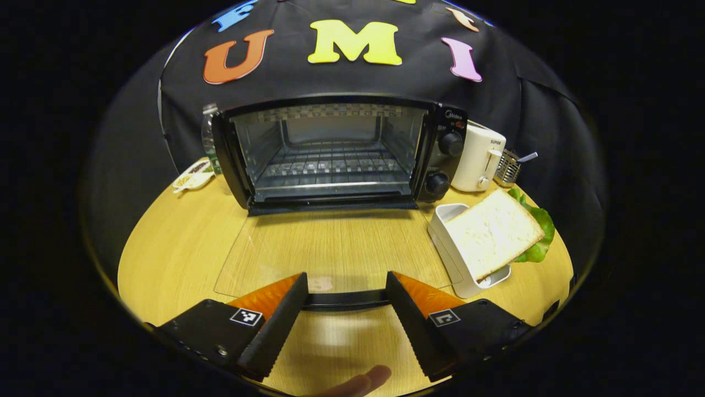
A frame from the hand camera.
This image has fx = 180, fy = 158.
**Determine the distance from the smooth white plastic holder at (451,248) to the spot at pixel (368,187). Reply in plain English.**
They're about 16.2 centimetres apart.

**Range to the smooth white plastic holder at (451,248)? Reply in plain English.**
18.2 centimetres, roughly.

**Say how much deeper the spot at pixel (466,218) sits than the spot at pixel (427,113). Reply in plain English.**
About 3.0 centimetres further away.

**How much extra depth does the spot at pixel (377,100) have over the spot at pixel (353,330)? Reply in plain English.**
That's about 2.9 centimetres.

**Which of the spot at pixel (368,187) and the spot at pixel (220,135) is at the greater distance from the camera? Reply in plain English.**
The spot at pixel (368,187).

